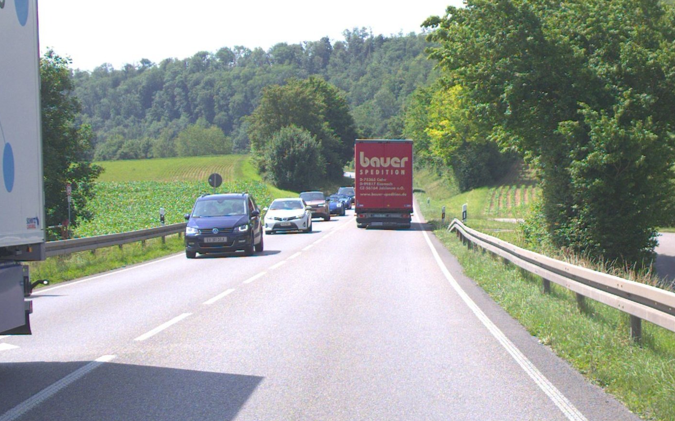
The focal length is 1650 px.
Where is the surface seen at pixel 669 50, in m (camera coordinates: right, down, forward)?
(9.04, -4.34, 44.90)

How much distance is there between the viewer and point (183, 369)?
1448cm

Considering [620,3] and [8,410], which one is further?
[620,3]

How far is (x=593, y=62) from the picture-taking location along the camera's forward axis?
45.0 m

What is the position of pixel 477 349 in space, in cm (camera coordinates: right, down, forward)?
(141, 139, 1657)

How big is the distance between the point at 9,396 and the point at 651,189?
33.7 meters

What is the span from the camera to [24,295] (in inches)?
566

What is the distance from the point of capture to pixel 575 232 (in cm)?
4417

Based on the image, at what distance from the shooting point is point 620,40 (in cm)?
4672

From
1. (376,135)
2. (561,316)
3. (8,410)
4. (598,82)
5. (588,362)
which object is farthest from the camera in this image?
(376,135)

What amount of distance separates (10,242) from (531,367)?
15.6 ft

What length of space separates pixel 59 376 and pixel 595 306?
7.44 m

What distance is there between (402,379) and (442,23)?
43795mm

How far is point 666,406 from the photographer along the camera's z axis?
11849mm

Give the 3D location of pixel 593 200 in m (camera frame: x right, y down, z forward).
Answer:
(6.95, -0.25, 44.82)

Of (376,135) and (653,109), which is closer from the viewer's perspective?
(653,109)

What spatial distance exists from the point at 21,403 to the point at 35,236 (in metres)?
2.68

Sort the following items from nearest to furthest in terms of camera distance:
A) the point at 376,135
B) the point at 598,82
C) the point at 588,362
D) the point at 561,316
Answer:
the point at 588,362 < the point at 561,316 < the point at 598,82 < the point at 376,135

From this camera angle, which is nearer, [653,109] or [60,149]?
[60,149]

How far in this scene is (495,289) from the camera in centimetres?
2729

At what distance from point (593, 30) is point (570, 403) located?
34339 millimetres

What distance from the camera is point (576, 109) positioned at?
44.9 m

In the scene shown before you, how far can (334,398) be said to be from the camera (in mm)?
12465
